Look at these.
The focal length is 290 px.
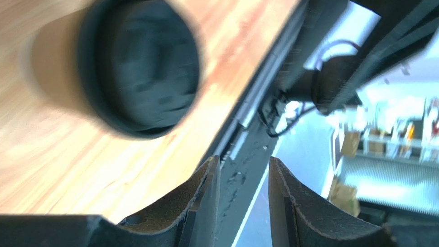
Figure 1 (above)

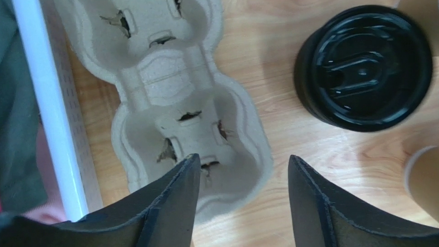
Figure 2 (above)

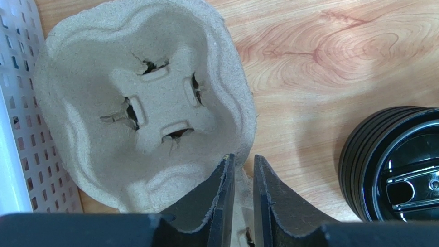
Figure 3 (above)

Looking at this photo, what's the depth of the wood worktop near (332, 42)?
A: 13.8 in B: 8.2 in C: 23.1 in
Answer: B
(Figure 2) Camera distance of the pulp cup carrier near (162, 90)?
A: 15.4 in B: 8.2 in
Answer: B
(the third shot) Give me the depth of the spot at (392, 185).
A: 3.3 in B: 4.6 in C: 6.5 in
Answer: C
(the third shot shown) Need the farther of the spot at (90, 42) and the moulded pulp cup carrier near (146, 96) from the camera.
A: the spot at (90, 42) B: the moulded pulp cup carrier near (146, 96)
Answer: B
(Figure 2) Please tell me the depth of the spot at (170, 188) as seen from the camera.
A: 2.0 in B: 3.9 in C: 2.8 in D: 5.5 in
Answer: B
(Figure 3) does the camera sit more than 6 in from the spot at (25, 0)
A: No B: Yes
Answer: B
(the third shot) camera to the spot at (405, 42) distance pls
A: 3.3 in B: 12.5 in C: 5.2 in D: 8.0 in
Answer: D
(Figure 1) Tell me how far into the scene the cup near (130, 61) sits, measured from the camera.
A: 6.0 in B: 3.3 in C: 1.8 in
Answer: A
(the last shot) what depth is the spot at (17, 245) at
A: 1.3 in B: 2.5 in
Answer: A
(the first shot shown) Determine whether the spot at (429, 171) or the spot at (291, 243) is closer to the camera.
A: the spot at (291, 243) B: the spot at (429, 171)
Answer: A
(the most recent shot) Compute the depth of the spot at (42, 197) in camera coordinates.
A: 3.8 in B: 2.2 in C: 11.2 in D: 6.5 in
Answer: D
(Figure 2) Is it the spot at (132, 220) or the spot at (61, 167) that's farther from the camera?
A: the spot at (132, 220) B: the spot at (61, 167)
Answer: B
